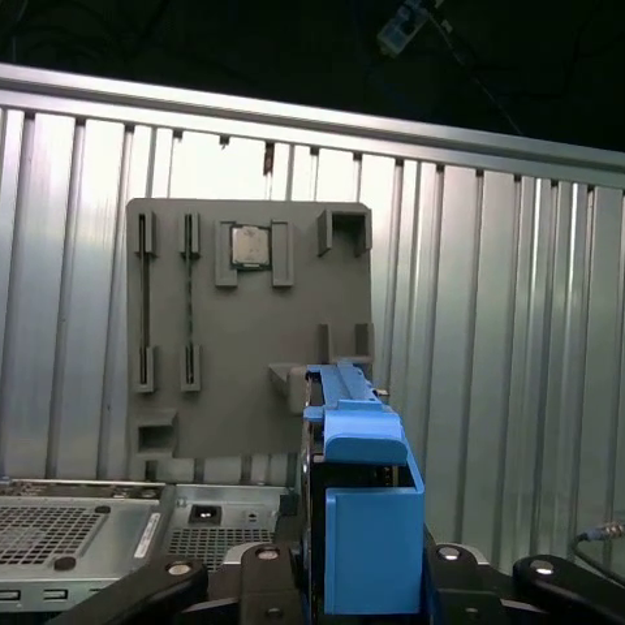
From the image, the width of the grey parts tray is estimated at 0.201 metres.
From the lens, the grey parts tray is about 0.440 metres away.
